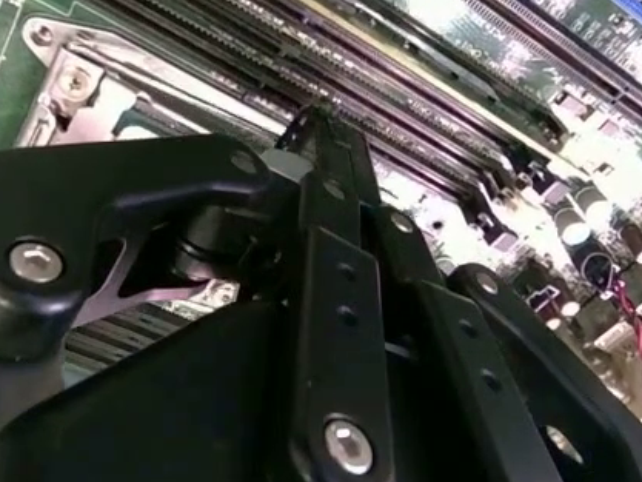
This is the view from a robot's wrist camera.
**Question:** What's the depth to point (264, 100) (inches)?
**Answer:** Roughly 6.3 inches from the viewpoint.

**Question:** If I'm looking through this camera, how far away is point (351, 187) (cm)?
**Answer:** 12.5 centimeters.

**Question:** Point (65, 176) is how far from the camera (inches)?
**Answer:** The camera is 3.3 inches from point (65, 176).

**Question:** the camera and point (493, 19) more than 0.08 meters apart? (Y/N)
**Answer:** Y

